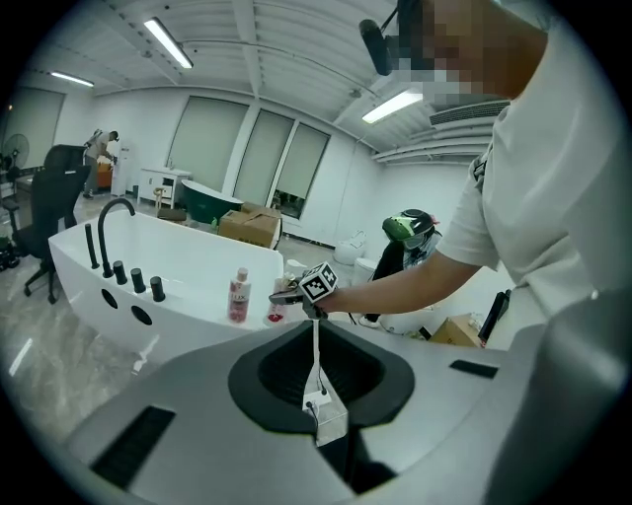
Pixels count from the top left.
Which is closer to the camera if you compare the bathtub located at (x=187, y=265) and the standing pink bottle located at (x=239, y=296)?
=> The standing pink bottle
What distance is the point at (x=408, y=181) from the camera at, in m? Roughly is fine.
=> Approx. 2.53 meters
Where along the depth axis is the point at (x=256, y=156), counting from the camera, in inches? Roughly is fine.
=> Approx. 106 inches
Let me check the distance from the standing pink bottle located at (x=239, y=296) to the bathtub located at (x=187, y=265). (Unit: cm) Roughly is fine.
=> Approx. 93 centimeters
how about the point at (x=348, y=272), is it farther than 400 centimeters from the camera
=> No
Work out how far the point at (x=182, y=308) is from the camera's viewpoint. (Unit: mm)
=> Approx. 402 millimeters
